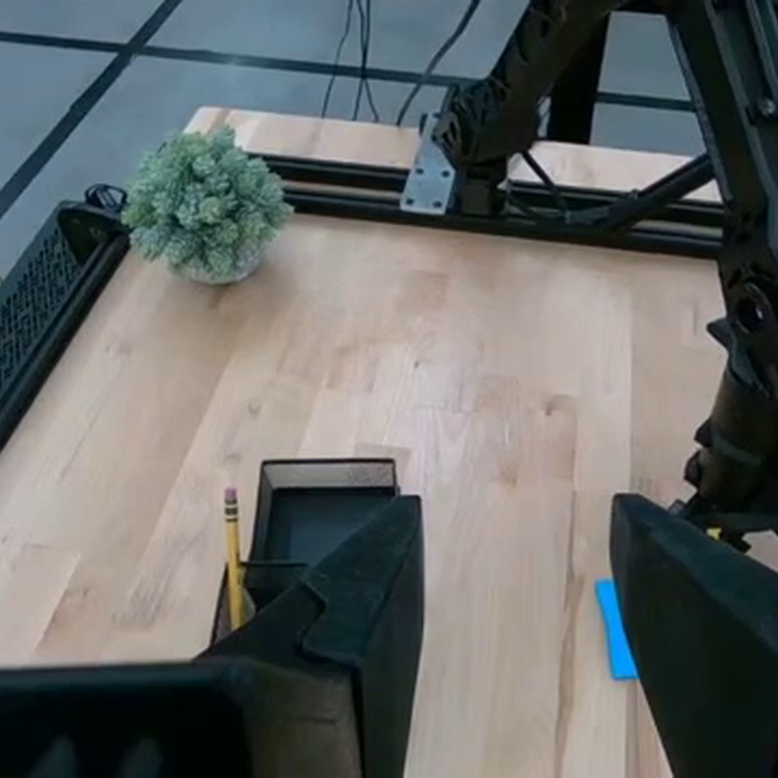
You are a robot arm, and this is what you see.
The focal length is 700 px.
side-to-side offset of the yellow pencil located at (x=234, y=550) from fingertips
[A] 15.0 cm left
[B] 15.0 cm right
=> A
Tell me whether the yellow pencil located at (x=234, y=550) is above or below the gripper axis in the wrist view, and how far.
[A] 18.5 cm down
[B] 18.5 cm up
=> A
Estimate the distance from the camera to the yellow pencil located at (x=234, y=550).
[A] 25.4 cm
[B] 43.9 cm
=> B
